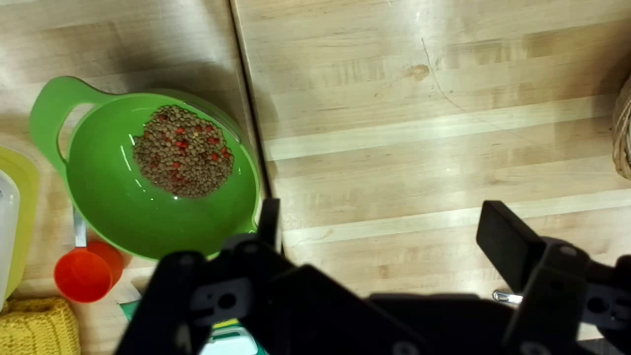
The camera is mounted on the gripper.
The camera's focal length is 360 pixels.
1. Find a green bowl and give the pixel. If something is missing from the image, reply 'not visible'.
x=163, y=221
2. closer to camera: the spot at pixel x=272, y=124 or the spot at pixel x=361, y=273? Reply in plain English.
the spot at pixel x=272, y=124
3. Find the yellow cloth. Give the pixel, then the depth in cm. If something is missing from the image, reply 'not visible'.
x=40, y=325, 49.3 centimeters
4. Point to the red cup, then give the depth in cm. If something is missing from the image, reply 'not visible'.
x=88, y=271, 48.3 centimeters
